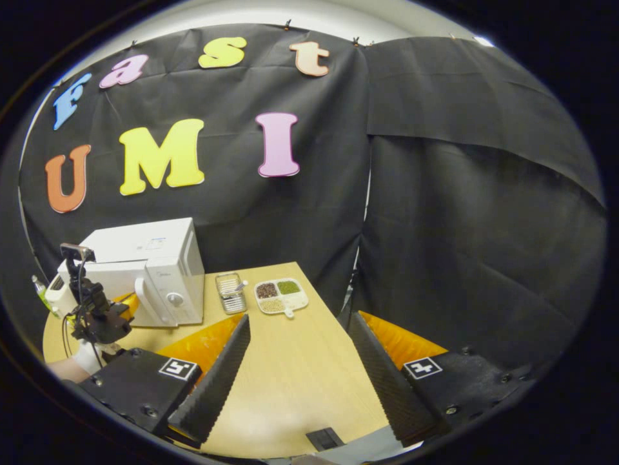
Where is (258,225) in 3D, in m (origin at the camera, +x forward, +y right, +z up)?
(0.837, -0.210, 0.033)

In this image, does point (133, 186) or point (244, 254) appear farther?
point (244, 254)

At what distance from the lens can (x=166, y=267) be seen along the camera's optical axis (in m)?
0.37

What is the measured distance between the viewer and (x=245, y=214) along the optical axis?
797 mm

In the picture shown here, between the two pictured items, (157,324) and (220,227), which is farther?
(220,227)

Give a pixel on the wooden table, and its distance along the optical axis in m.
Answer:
(291, 381), 0.342 m

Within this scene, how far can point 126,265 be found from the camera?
32.7 cm

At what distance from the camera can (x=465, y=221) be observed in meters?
0.54

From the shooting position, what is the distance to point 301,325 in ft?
1.69

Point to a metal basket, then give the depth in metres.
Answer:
(230, 292), 0.560 metres

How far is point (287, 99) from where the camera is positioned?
67.9 centimetres

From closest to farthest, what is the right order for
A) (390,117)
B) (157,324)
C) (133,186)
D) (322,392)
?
(322,392) < (157,324) < (133,186) < (390,117)

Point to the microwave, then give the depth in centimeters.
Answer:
(156,268), 36.0 centimeters

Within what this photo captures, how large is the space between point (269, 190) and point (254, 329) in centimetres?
58.5

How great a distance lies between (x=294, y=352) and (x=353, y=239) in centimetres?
76.1

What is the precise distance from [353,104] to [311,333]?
1.04 metres

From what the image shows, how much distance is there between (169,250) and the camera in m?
0.41

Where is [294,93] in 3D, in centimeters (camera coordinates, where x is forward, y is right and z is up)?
(67.5, -4.8, 66.1)

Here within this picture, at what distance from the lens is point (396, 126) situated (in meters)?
0.70

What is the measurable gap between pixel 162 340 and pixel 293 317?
39.3 cm
